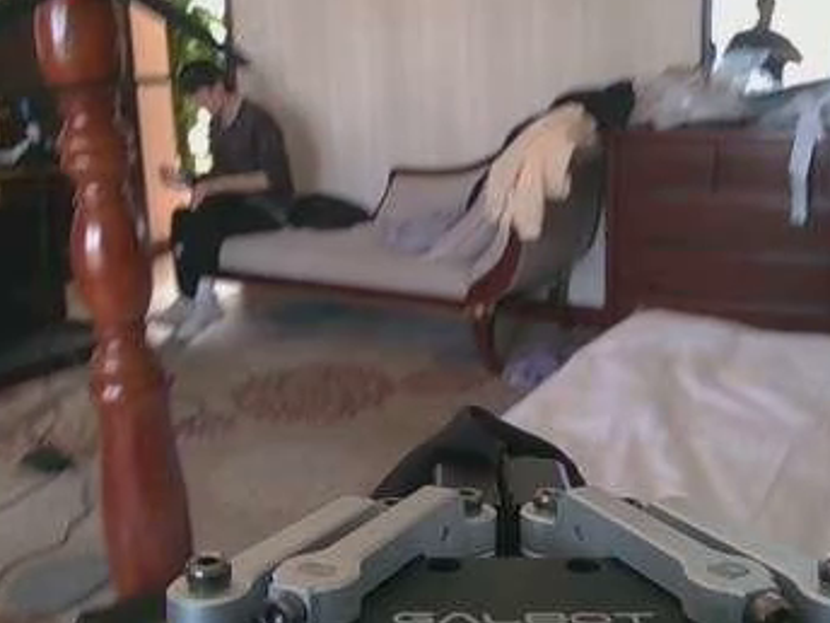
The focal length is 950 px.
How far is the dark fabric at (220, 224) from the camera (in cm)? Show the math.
Actual span: about 44.1 cm
Endpoints: (175, 260), (254, 198)
Apparent span = sqrt((254 - 175)^2 + (260 - 198)^2) = 100 px
Distance from the camera = focal length * actual span / apparent span = 950 * 44.1 / 100 = 418.9 cm
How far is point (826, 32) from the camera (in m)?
3.369
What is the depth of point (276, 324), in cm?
420.7
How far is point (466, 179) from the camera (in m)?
4.159
